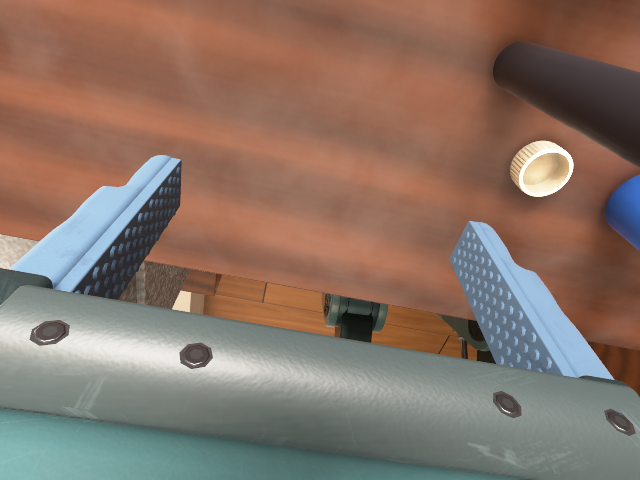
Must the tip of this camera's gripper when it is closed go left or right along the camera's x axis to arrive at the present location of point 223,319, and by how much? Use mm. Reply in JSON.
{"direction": "left", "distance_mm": 18}

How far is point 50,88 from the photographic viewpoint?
198mm

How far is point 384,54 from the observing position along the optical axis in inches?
7.39

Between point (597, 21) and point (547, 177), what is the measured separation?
0.077 metres

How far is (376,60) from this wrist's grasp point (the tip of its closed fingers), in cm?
8.9

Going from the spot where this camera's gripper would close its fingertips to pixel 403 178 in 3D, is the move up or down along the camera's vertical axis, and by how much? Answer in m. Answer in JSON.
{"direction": "up", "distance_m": 0.025}

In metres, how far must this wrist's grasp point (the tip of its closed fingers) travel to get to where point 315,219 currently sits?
0.087

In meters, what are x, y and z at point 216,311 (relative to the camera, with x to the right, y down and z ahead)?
(-0.350, 0.242, 1.312)

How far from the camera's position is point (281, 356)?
0.061 m

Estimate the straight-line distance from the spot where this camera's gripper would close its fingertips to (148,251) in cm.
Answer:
6.5

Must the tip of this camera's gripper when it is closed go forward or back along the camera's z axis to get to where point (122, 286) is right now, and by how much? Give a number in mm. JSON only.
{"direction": "back", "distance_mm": 46}

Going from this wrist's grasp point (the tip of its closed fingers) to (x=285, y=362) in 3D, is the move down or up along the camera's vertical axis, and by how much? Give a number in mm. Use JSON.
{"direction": "down", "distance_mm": 30}

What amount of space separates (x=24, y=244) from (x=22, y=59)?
0.741 feet

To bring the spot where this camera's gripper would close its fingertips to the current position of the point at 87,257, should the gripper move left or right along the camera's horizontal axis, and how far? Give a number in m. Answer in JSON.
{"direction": "left", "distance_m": 0.055}

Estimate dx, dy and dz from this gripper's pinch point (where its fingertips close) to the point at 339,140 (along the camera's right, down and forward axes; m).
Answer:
(0.009, -0.043, 0.059)

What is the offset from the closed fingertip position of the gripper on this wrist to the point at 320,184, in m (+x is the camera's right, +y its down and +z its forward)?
(-0.002, -0.022, 0.073)

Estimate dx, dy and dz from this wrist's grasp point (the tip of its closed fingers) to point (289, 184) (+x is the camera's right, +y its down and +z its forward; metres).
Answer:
(-0.020, -0.022, 0.074)

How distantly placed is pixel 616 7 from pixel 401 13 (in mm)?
97

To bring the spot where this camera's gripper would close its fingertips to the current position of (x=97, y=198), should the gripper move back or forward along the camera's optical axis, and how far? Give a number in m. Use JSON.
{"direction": "back", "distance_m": 0.045}

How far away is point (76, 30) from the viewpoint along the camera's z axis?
18.4 cm
